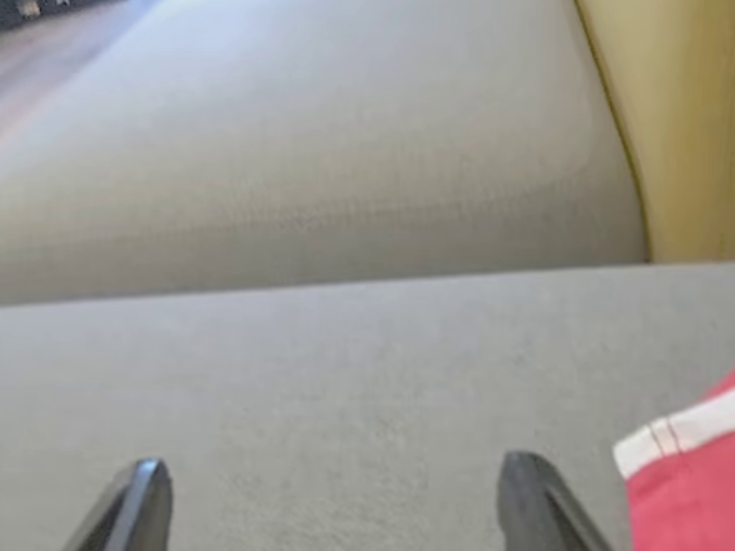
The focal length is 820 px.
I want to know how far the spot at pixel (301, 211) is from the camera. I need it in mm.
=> 576
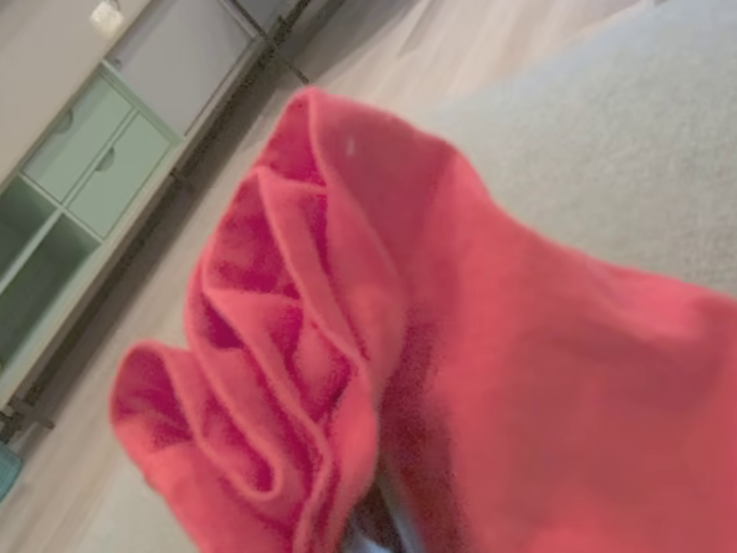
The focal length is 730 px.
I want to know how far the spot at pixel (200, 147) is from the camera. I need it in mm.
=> 2781
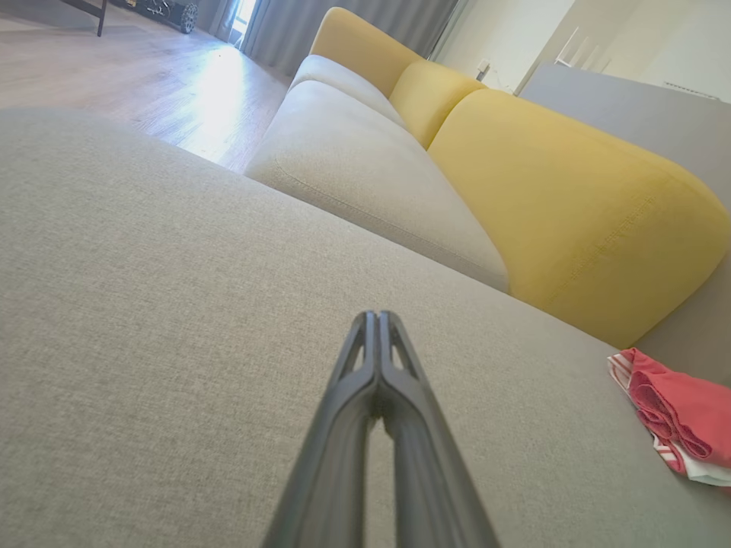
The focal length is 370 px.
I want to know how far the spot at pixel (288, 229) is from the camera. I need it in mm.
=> 365
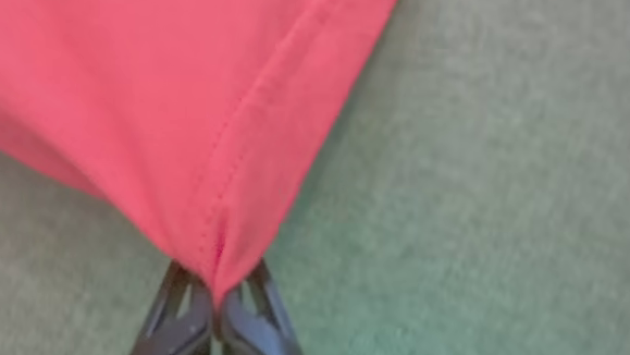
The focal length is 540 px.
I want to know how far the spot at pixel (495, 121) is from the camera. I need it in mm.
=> 145
